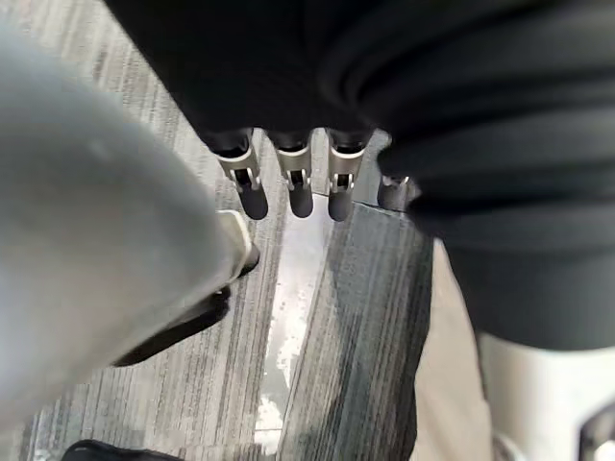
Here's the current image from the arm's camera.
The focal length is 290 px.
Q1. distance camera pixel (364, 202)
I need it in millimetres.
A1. 574 mm.

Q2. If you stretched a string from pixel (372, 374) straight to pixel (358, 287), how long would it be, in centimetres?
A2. 18.3 cm.

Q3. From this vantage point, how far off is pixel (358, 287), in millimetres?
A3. 579 mm.

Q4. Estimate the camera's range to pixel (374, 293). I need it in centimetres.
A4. 58.5 cm.

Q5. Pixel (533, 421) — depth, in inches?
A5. 2.6 in.

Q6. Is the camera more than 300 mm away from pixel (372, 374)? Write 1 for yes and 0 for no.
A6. 1

